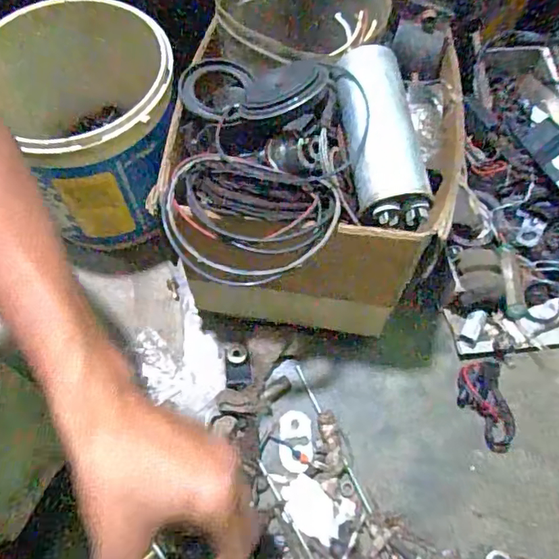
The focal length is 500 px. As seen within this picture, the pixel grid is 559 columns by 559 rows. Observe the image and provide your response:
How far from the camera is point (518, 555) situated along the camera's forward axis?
0.471 metres

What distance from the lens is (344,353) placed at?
20.49 inches

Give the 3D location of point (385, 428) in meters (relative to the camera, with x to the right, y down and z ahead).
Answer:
(0.100, 0.141, 0.504)

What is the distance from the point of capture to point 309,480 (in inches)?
18.98

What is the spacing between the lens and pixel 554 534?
1.570ft

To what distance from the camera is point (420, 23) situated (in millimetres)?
410

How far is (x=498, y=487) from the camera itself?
19.32 inches

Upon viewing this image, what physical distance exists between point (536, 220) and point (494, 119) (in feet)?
0.404

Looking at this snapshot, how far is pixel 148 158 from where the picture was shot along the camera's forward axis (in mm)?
440

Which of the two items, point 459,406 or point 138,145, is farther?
point 459,406

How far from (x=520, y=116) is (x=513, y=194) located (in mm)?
94

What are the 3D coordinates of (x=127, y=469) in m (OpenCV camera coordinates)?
(-0.083, 0.102, 0.276)

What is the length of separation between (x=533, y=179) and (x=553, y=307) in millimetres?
131

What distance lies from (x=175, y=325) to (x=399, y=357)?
0.761 ft

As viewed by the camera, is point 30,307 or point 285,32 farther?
point 285,32

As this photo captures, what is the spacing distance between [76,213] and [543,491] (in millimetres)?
503

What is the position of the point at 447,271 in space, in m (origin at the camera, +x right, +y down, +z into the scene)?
(0.161, -0.009, 0.498)

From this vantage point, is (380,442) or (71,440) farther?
(380,442)

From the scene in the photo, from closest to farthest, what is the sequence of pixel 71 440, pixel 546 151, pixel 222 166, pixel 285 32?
1. pixel 71 440
2. pixel 222 166
3. pixel 285 32
4. pixel 546 151

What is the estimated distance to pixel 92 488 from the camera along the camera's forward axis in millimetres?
280

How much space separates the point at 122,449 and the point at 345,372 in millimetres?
283

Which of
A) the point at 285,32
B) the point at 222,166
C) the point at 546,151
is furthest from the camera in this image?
the point at 546,151

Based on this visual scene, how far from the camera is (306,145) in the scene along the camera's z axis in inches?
14.20
